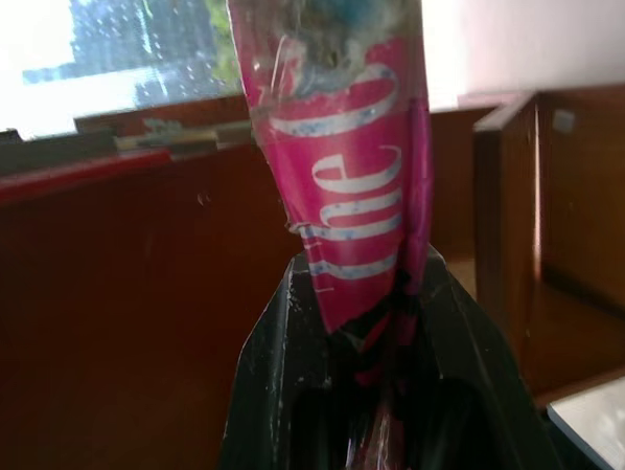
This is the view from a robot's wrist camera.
The distance from the camera to the spot at (308,319) is 6.4 cm.
The camera depth at the spot at (304,330) is 6.3 cm.
The distance between the lens and the spot at (360,294) is 6.1 cm.
